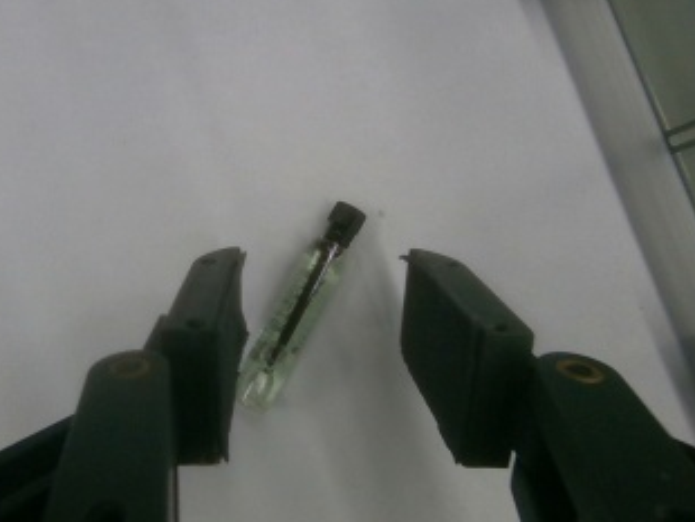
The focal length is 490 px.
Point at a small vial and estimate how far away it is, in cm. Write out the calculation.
Pixel: (267, 366)
Endpoints: (247, 404), (354, 209)
Span in pixels = sqrt((354 - 247)^2 + (404 - 209)^2) = 222 px
Actual span ≈ 5.3 cm
Depth = focal length * actual span / span in pixels = 490 * 5.3 / 222 = 11.7 cm
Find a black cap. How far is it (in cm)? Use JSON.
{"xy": [348, 218], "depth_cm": 11.6}
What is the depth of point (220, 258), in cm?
9.2
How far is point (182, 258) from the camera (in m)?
0.122
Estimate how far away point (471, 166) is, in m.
0.121
